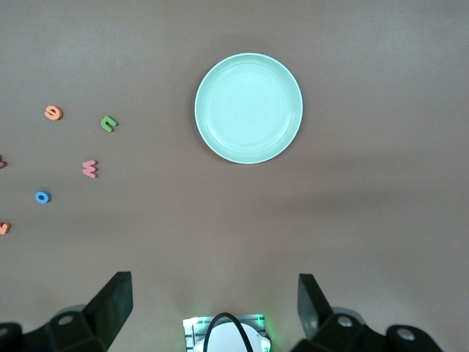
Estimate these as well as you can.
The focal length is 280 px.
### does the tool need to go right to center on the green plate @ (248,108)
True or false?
true

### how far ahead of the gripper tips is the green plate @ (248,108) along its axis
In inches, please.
The fingertips would draw even with the green plate @ (248,108) after a forward move of 15.4 in.

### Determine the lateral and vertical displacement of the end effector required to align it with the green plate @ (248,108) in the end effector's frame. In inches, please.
To line the gripper up with the green plate @ (248,108) in its own frame, it should move 1.5 in to the right and 5.7 in up.

